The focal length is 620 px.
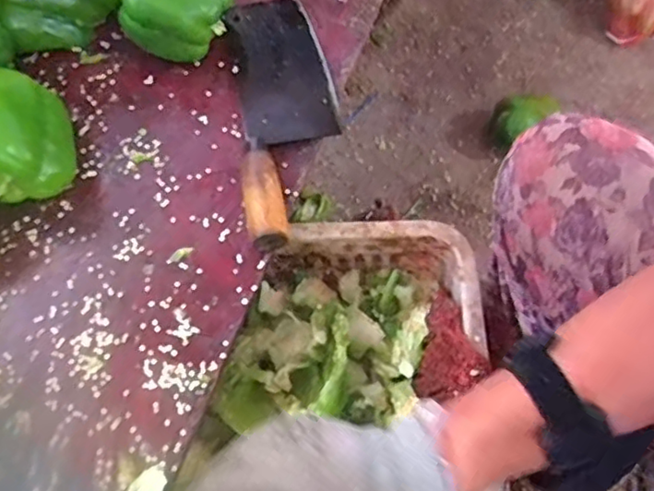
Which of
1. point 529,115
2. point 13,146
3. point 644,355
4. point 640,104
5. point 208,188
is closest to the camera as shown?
point 644,355

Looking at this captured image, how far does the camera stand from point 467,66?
0.989m

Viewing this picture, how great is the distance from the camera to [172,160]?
0.569m

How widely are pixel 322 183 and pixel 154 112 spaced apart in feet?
1.143

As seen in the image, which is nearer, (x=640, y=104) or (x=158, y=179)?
(x=158, y=179)

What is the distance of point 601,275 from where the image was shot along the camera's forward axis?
374mm

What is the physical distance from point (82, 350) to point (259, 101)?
26.8 centimetres

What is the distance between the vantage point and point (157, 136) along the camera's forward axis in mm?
581

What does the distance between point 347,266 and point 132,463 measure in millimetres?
264

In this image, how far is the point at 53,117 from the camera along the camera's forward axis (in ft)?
1.815

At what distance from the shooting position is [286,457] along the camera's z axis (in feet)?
0.980

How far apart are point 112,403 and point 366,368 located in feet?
0.735

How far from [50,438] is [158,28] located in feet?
1.159

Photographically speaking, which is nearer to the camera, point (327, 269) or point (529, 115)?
point (327, 269)

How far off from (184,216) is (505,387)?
0.325m

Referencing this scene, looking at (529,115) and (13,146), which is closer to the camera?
(13,146)

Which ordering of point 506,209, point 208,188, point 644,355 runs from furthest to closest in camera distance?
1. point 208,188
2. point 506,209
3. point 644,355

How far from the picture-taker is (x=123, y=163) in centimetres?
57.2

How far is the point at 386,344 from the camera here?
573 millimetres

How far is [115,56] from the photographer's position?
2.037 feet

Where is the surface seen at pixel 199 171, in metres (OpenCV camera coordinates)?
(-0.114, -0.068, 0.562)

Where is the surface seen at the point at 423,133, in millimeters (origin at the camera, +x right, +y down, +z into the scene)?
(150, -173, 941)

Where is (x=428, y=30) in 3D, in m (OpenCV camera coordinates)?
(0.174, -0.368, 1.038)
